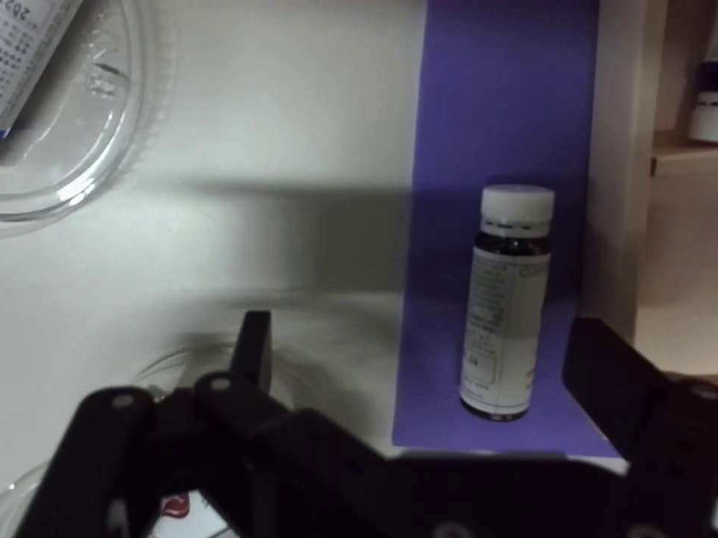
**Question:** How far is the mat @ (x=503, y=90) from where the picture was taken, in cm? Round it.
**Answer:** 18

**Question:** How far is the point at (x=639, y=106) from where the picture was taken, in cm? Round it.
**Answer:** 16

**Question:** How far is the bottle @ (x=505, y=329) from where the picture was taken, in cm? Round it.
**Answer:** 18

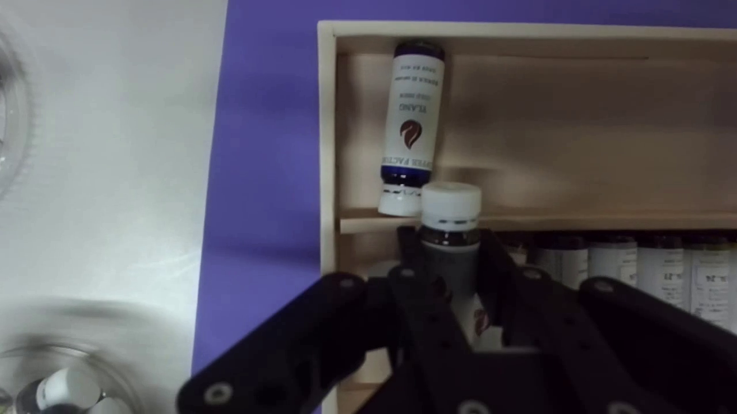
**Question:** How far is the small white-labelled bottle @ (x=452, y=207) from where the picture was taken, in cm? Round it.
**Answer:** 15

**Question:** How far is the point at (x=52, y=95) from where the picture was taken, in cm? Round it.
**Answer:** 20

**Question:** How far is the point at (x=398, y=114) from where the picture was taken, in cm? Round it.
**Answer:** 19

